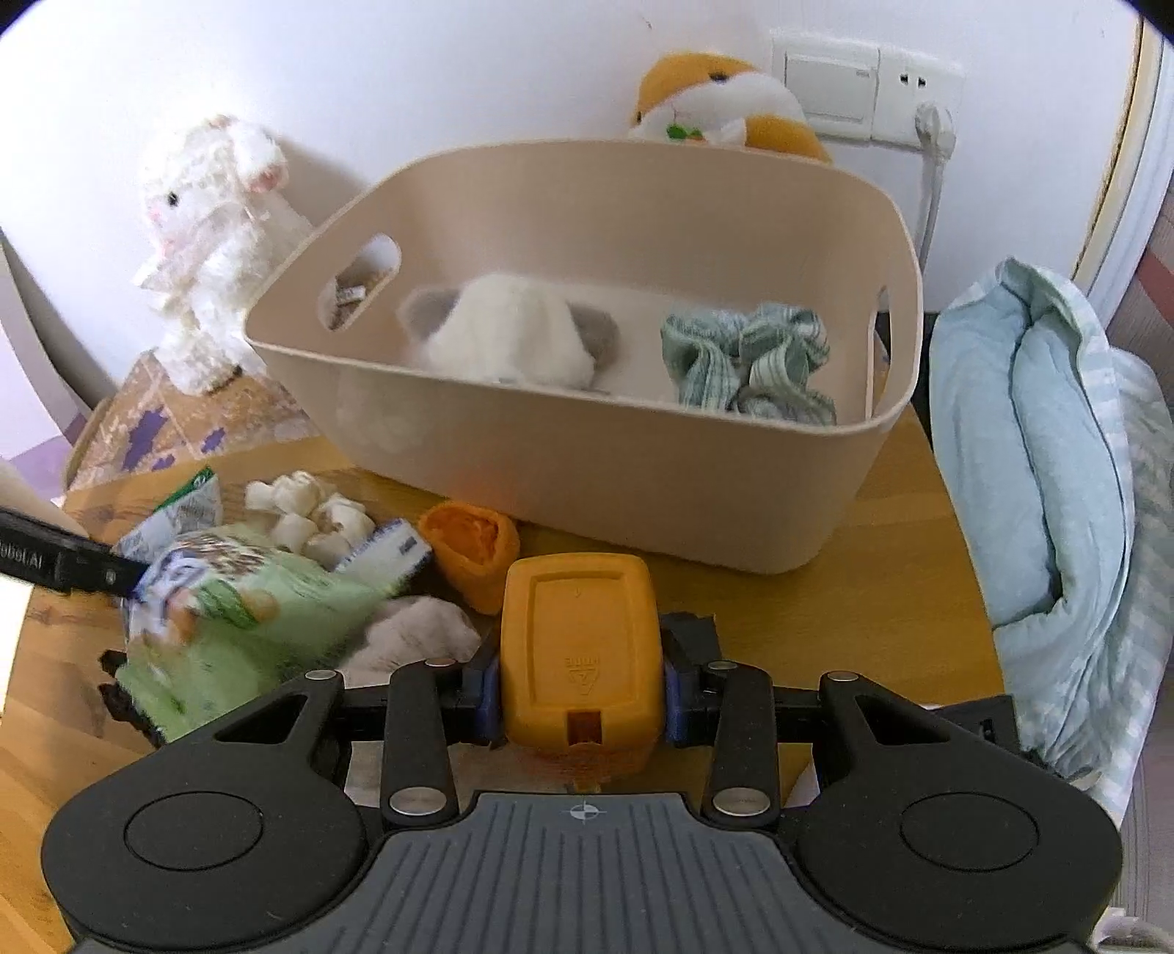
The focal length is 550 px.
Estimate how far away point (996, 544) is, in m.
0.283
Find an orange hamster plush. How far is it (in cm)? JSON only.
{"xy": [720, 103], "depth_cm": 25.1}
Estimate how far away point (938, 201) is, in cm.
34.9
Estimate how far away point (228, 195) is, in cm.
27.4
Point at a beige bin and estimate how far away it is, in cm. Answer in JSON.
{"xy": [661, 470], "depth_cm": 18.0}
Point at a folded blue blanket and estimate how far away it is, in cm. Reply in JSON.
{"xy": [1050, 514], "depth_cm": 27.0}
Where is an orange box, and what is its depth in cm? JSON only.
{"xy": [580, 646], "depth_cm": 11.1}
